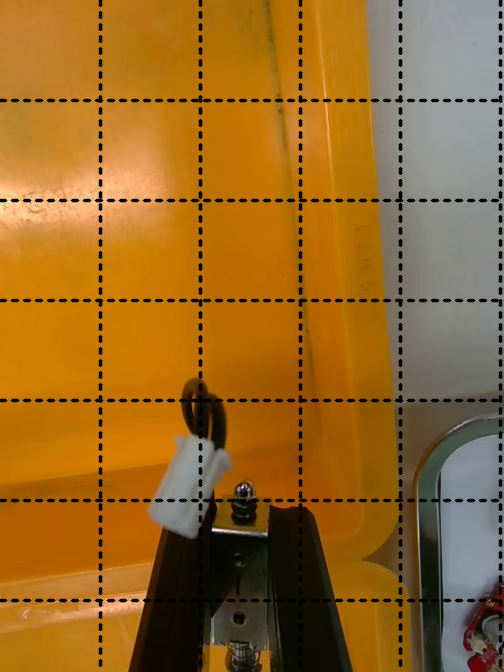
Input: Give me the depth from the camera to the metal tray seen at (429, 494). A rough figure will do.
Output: Relative to the camera, the metal tray seen at (429, 494) sits at a depth of 21 centimetres.
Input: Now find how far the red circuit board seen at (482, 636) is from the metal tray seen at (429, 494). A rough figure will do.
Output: The distance separating the metal tray seen at (429, 494) and the red circuit board seen at (482, 636) is roughly 14 centimetres.
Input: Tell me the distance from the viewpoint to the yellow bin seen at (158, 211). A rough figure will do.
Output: In this image, the depth of the yellow bin seen at (158, 211) is roughly 20 centimetres.
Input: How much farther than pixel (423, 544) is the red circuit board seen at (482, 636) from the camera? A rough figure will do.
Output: The red circuit board seen at (482, 636) sits deeper in the scene than pixel (423, 544), by 4 centimetres.
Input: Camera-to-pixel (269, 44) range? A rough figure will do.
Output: Seen from the camera, pixel (269, 44) lies at a depth of 18 centimetres.
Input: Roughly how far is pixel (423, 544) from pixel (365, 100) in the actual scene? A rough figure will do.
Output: A straight line from pixel (423, 544) to pixel (365, 100) would be 22 centimetres long.
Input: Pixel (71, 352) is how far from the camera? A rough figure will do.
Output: The distance from the camera to pixel (71, 352) is 22 centimetres.
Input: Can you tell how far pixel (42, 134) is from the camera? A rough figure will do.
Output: The estimated depth of pixel (42, 134) from the camera is 19 centimetres.
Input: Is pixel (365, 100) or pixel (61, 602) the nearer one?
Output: In the depth comparison of pixel (365, 100) and pixel (61, 602), the closer one is pixel (365, 100).
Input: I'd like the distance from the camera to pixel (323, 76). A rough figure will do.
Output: Pixel (323, 76) lies at roughly 13 centimetres from the camera.
